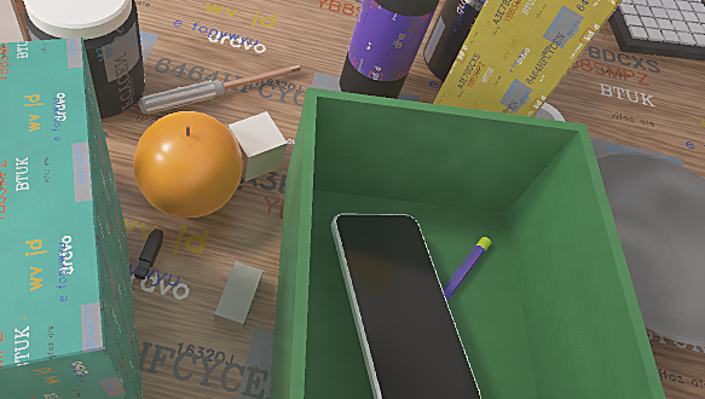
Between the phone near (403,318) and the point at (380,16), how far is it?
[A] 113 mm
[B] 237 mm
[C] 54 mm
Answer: B
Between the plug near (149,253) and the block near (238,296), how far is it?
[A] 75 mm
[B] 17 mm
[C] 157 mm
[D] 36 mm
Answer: A
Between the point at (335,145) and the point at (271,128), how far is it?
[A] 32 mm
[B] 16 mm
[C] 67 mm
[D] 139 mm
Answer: C
